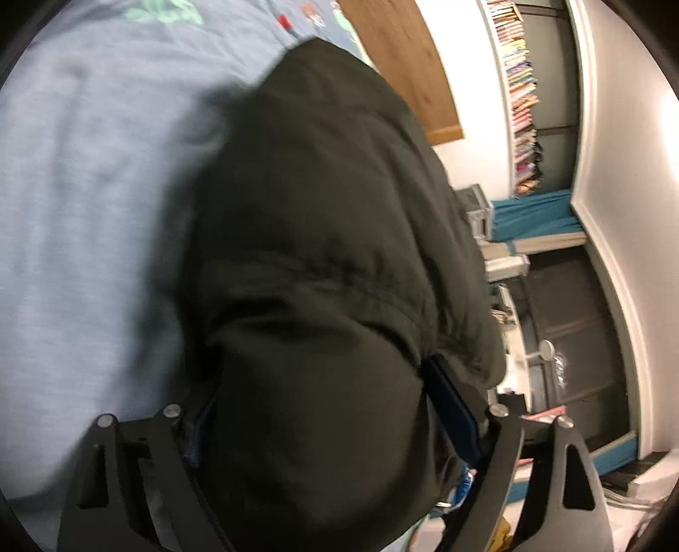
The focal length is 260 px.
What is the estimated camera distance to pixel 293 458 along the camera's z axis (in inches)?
2.35

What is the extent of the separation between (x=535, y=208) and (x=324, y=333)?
2.63m

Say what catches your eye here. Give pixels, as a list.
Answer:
- dark jacket [323, 238]
- blue-grey bedsheet [85, 212]

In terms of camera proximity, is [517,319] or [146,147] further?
[517,319]

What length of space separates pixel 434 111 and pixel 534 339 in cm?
199.8

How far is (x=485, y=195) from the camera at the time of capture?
5.617 feet

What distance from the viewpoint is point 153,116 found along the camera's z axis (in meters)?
0.09

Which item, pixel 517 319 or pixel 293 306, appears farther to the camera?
pixel 517 319

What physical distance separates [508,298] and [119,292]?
2378mm

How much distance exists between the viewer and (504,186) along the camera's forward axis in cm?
177.5

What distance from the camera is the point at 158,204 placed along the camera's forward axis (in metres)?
0.09

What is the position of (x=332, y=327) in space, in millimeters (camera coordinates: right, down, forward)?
(-1, 12, 76)

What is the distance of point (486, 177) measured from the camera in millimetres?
1726

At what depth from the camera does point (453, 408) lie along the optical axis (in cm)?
7.6

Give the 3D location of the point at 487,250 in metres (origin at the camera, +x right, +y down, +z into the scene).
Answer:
(1.365, -0.324, 2.059)

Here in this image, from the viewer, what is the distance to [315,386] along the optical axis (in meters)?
0.07

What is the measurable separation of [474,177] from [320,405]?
2205mm
